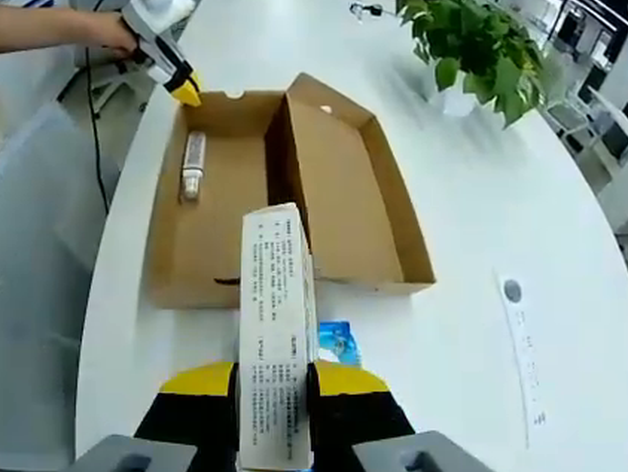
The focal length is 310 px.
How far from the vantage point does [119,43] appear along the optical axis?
0.932 ft

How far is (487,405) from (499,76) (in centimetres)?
53.9

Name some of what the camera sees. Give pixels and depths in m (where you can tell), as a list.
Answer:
- long white printed pack (276, 320): 0.119 m
- box (204, 224): 0.385 m
- grey chair (3, 305)

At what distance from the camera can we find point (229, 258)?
1.206 feet

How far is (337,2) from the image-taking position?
105.4cm

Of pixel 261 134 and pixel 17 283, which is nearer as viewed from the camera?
pixel 17 283

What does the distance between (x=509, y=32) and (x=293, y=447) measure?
0.700 meters

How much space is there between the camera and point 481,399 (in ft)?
1.065

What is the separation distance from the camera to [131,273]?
333 millimetres

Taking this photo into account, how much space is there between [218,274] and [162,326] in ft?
0.294

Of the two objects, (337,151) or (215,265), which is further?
(337,151)

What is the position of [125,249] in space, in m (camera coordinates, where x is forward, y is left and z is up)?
(0.346, 0.237, -0.019)

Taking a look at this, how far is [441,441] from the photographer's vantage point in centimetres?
6.0

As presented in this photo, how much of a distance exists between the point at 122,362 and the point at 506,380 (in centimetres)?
48.5

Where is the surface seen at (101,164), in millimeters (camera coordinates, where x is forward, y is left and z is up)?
(375, 308, 105)

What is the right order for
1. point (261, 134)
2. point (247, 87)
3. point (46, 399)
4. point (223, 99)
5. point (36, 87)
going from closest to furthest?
point (46, 399)
point (223, 99)
point (261, 134)
point (247, 87)
point (36, 87)

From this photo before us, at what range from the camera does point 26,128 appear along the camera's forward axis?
0.239m

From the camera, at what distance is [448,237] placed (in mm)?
450
